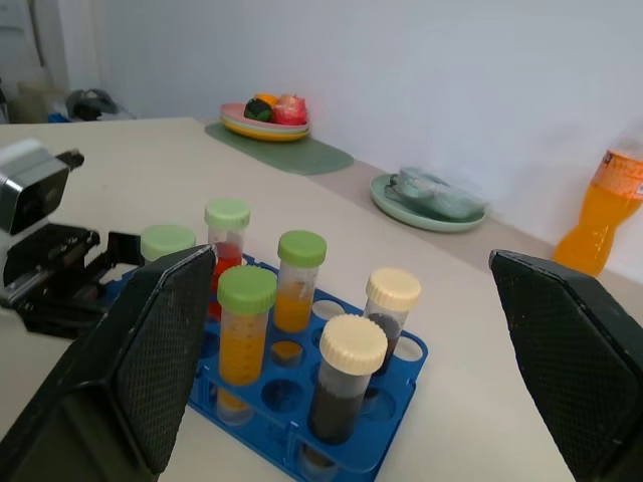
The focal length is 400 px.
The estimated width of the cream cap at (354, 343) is 3.3 cm.
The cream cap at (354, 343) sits 20.5 cm from the camera.
